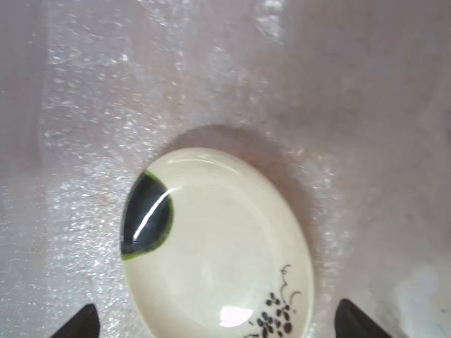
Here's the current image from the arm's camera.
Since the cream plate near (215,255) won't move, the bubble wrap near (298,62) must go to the left in the image to meet it.
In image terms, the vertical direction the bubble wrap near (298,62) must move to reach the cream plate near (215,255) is down.
